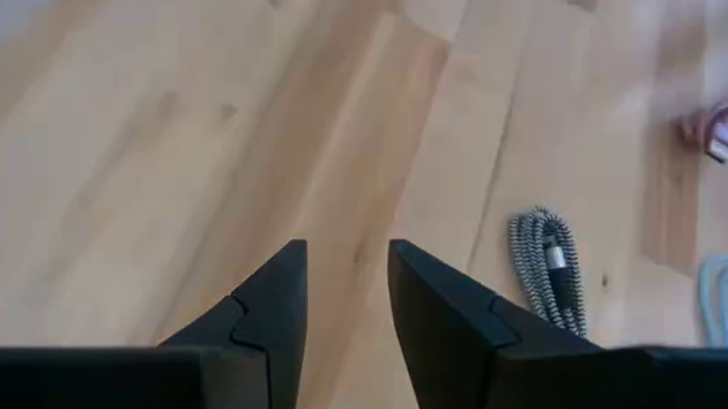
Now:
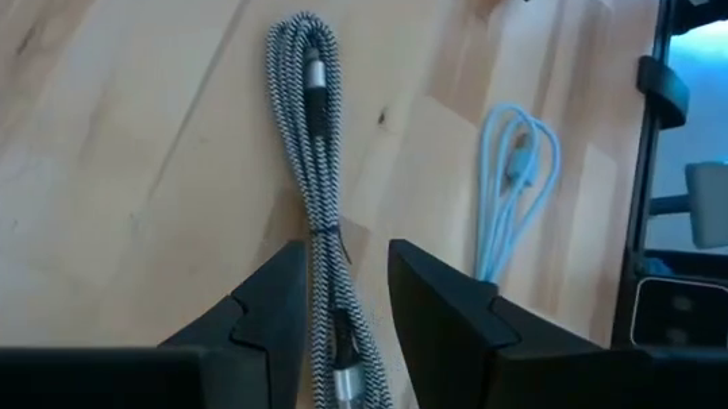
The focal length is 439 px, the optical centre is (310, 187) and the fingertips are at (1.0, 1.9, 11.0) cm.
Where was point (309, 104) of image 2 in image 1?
[554, 280]
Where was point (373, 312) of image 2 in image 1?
out of view
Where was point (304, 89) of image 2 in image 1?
[547, 266]
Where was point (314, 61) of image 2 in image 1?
[552, 247]
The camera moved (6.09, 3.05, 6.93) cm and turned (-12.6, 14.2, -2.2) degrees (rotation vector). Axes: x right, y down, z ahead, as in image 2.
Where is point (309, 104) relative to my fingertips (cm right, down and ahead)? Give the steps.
Same point in image 1: (554, 280)
Lens distortion: small
With the camera's turn undone = (554, 280) rotated by (12.6, -14.2, 2.2) degrees = (421, 184)
Parallax in x = 421 − 309 = 112 px
Pixels from centre = 421 − 310 = 111 px
Depth = (focal length × move right − pixels from centre × move ahead) / parallax = (439 × 6.09 − 111 × 6.93) / 112 = (2673.51 − 769.23) / 112 = 1904.28 / 112 = 17.0 cm
Right of the camera = (x − centre x) × depth / focal length = (309 − 310) × 17.0 / 439 = 0.0 cm
Down from the camera = (y − centre y) × depth / focal length = (104 − 187) × 17.0 / 439 = -3.2 cm
Offset = (right, down, depth) − fingertips = (0.0, -3.2, 17.0) − (1.0, 1.9, 11.0) = (-1.0, -5.1, 6.0) cm
Is that point where the fingertips would close? no
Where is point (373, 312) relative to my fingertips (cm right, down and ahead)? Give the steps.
Same point in image 1: out of view, so can't triangulate
Depth ≈ 18.5 cm
Right of the camera = (x − centre x) × depth / focal length = (373 − 310) × 18.5 / 439 = 2.7 cm
Down from the camera = (y − centre y) × depth / focal length = (312 − 187) × 18.5 / 439 = 5.3 cm
Offset = (right, down, depth) − fingertips = (2.7, 5.3, 18.5) − (1.0, 1.9, 11.0) = (1.7, 3.4, 7.5) cm
Is that point where the fingertips would close? no
